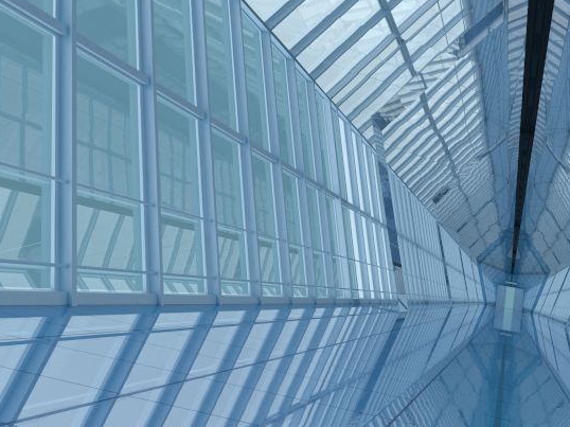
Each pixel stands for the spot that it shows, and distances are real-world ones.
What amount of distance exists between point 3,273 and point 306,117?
40.4 ft

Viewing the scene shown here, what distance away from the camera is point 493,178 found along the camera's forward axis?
985 inches

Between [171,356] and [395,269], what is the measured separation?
55.3 feet

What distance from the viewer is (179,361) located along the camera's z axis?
5.51 metres

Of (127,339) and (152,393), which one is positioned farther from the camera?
(127,339)

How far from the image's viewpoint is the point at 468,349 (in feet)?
39.3

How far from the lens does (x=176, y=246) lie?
29.0m

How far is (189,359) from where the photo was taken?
568 centimetres

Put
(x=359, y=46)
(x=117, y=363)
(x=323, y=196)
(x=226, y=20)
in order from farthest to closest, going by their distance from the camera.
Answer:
(x=226, y=20) → (x=323, y=196) → (x=359, y=46) → (x=117, y=363)

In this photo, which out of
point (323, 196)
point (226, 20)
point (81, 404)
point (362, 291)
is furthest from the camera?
point (226, 20)

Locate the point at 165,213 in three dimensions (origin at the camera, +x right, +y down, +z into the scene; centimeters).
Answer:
(-375, -8, 2972)

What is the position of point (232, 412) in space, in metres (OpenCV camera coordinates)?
(-0.21, 0.79, 4.15)

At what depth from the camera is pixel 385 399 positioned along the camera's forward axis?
5491mm

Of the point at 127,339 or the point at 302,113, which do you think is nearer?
the point at 127,339

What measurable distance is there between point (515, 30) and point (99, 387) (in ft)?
24.4

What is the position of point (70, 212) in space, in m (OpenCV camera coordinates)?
(-1.78, -0.04, 7.86)

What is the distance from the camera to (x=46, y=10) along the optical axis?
126 feet

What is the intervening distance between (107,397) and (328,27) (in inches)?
417

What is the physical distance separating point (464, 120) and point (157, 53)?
18.8 meters

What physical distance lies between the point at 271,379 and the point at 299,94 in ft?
97.9

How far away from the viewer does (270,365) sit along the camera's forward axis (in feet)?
20.3

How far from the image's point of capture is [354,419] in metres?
4.59

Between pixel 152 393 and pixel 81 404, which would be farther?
pixel 152 393
